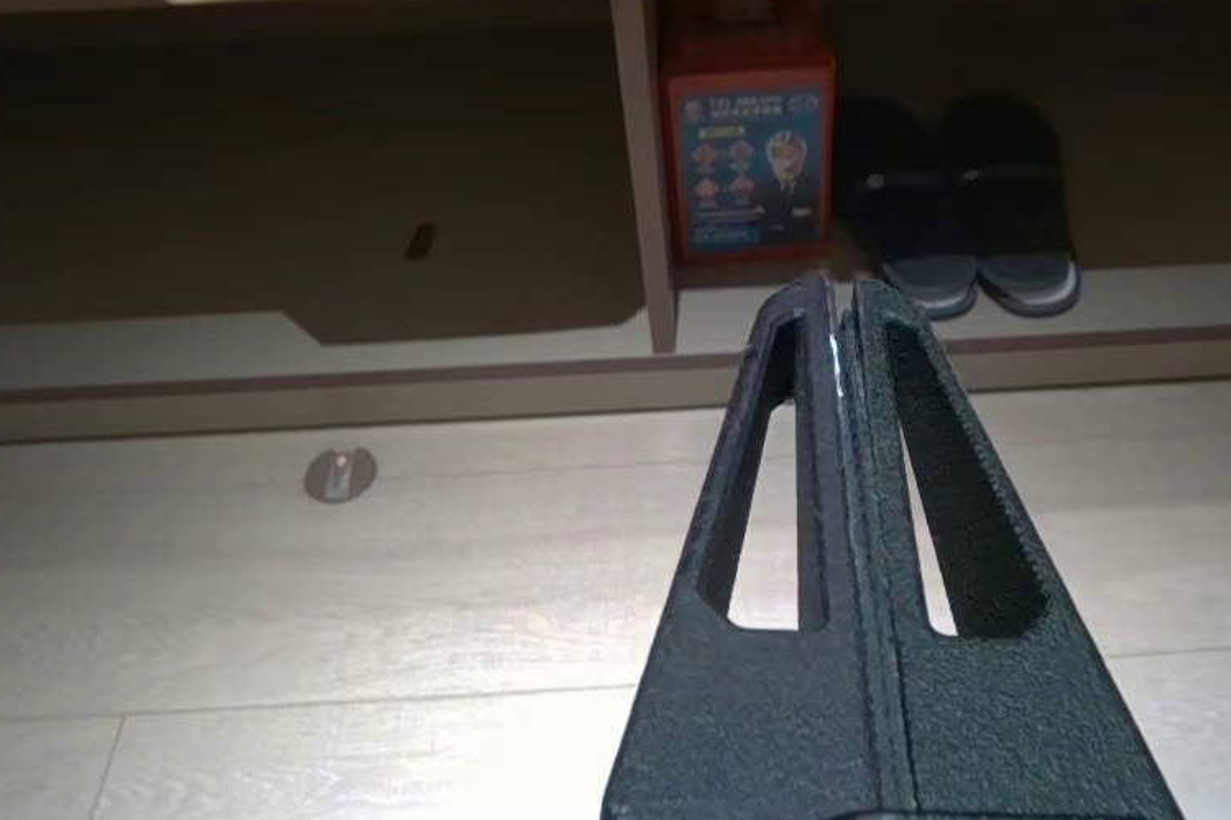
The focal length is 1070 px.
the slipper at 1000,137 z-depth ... 998 millimetres
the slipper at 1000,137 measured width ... 98 millimetres
